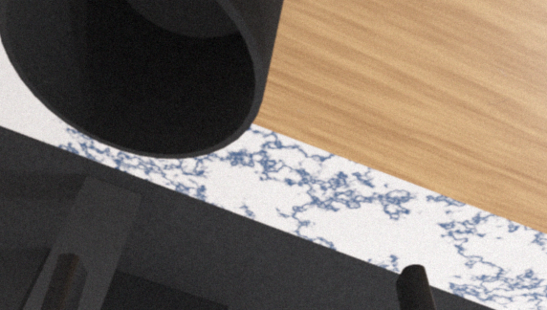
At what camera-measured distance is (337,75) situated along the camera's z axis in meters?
0.256

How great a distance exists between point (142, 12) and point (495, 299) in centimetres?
37.6

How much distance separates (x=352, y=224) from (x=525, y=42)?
0.585ft

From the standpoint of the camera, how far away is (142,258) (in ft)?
5.960

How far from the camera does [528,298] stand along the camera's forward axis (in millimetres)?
411

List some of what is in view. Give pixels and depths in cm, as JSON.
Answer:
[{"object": "mug", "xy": [146, 40], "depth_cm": 23.0}]

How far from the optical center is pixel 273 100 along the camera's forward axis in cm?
27.5

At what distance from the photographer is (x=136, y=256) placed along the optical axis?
5.942ft

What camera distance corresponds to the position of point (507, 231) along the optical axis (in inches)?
13.48

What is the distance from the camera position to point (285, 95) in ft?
0.888

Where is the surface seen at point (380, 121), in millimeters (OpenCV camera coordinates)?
(61, -19, 277)

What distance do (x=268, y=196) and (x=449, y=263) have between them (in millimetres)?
161

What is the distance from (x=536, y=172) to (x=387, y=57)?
0.127m

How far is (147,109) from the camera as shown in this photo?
0.206 metres

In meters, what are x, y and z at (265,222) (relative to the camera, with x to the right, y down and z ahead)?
(-0.007, 0.054, 0.376)
